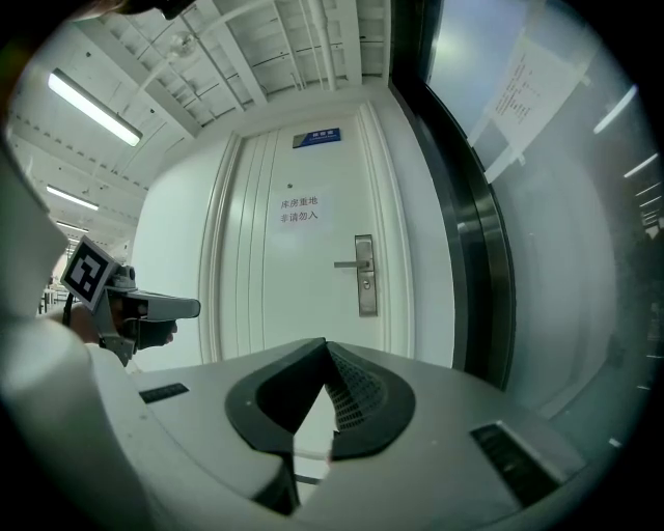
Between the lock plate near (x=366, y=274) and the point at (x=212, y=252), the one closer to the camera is the lock plate near (x=366, y=274).
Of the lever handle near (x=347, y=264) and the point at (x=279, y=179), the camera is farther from the point at (x=279, y=179).
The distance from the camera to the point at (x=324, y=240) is 68 cm.
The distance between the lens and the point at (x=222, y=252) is 74 cm.
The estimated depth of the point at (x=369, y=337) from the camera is 58 cm.
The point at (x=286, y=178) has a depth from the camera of 77 cm.
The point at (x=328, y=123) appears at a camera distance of 81 cm.
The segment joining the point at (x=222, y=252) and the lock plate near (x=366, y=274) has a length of 75 cm.
